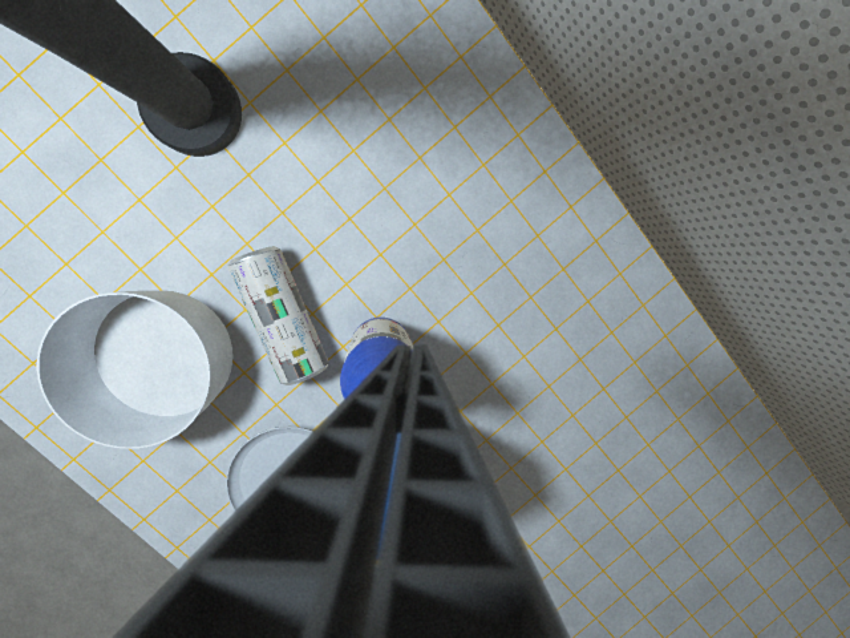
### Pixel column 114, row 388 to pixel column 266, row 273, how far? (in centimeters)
21.5

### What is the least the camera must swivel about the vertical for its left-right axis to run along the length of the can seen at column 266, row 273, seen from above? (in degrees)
70

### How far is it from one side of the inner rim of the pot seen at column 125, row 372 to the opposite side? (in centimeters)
14.0

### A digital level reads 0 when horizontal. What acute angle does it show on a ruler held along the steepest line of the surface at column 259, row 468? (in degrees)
0

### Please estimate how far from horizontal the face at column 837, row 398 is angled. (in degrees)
90

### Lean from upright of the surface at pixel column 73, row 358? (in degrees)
3

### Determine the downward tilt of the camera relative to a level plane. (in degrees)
79

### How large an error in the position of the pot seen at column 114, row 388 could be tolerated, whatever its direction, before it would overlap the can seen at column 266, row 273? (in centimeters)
3.6

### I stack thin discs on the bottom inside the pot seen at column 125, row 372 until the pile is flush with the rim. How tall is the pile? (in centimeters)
6.8

